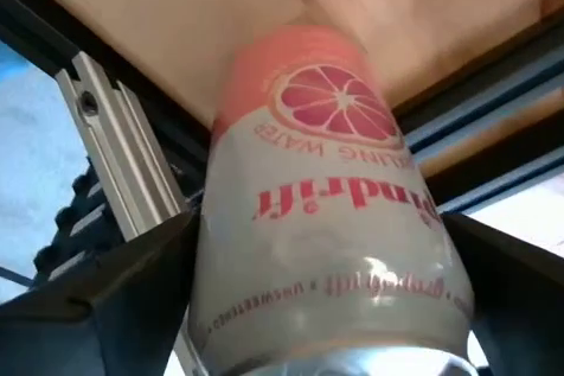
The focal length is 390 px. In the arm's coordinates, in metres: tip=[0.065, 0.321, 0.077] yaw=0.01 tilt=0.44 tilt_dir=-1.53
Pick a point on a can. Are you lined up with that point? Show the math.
Can: at (332, 294)
Going straight down, the gripper lands at: (315, 76)
Gap right in the image ≈ -0.004 m
Gap up in the image ≈ 0.028 m (measured parallel to the ground, though from here the point appears below the landing spot)
Image right, in the arm's axes = (cos(yaw), sin(yaw)) = (cos(0.01), sin(0.01)) = (1.000, 0.010)
Image up, in the arm's axes = (-sin(yaw), cos(yaw)) = (-0.010, 1.000)
Move = gap right · image right + gap up · image up = -0.004 · (1.000, 0.010) + 0.028 · (-0.010, 1.000) = (-0.004, 0.028) m
New position = tip + move = (0.065, 0.321) + (-0.004, 0.028) = (0.061, 0.349) m
Distance to move = √((-0.004)² + 0.028²) = 0.028 m
Lined up (within 0.02 m)? 0.028 ≥ 0.02, so no
